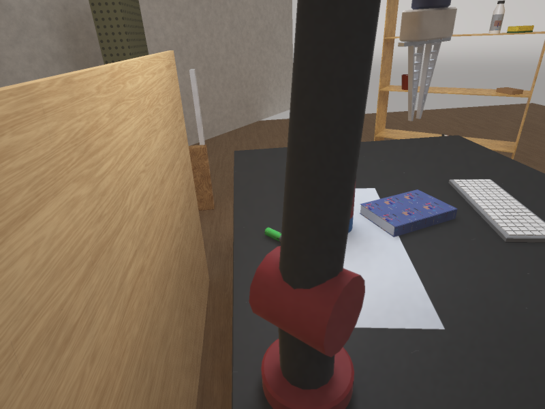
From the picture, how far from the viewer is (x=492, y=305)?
630mm

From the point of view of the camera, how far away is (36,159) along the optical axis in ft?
1.331

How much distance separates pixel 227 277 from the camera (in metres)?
1.877

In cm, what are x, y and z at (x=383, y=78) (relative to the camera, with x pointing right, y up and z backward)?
(68.3, 77.5, -208.8)

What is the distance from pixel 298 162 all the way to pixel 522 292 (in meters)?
0.588

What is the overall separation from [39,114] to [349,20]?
0.377 meters

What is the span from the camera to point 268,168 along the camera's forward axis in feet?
4.327

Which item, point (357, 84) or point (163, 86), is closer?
point (357, 84)

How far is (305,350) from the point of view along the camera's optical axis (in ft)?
1.397

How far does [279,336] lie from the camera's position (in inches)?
18.06

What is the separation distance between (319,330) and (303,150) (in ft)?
0.640

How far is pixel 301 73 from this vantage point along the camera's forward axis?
325 millimetres

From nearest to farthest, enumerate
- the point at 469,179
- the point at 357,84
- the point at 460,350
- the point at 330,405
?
the point at 357,84
the point at 330,405
the point at 460,350
the point at 469,179

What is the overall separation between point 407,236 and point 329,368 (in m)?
0.490

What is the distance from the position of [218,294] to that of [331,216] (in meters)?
1.507

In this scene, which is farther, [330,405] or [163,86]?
[163,86]

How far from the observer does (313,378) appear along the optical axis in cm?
44.9

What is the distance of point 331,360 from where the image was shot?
455 millimetres

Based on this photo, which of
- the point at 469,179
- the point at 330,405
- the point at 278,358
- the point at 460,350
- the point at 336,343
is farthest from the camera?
the point at 469,179

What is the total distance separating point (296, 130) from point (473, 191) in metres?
0.897

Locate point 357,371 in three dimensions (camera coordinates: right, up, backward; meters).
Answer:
(0.130, -0.255, -0.519)

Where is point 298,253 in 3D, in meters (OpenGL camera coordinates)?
(0.028, -0.054, -0.378)

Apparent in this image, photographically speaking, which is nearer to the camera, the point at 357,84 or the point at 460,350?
the point at 357,84
